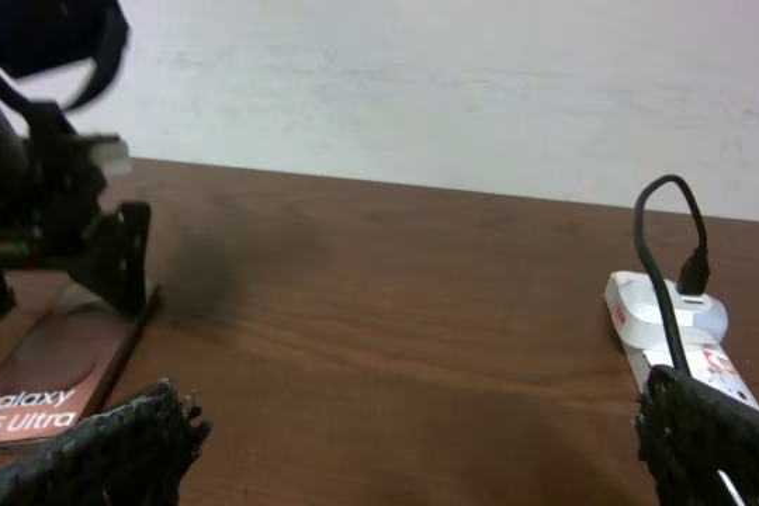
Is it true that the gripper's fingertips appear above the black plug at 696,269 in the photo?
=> No.
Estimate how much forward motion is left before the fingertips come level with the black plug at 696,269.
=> 22 cm from the fingertips.
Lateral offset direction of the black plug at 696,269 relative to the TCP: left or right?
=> My answer: right.
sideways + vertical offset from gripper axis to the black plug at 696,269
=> It's 21 cm to the right and 8 cm down in the gripper's frame.
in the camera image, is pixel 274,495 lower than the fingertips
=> Yes.
